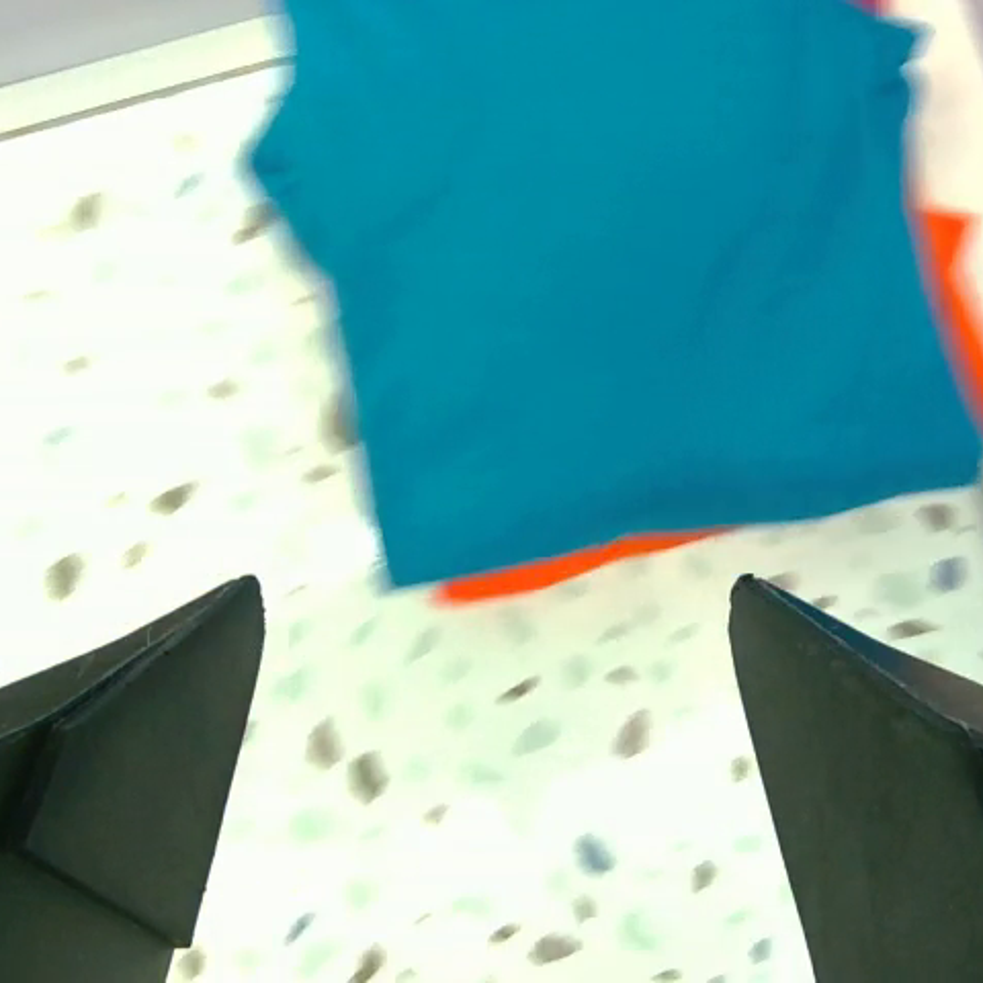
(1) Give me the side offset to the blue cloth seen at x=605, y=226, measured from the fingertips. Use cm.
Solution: right by 3.9 cm
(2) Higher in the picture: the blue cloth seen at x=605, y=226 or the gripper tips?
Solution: the blue cloth seen at x=605, y=226
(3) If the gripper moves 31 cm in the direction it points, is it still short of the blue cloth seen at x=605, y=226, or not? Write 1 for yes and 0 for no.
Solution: 0
